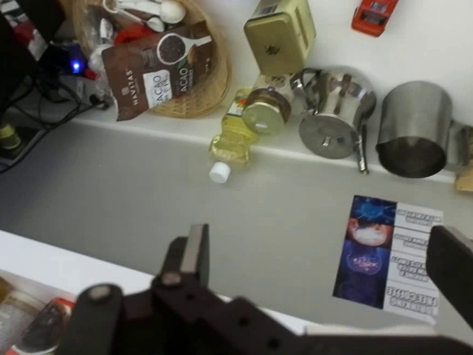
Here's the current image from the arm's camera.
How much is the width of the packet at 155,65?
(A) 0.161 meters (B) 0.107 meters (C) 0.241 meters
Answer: (B) 0.107 meters
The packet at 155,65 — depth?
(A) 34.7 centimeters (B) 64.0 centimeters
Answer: (B) 64.0 centimeters
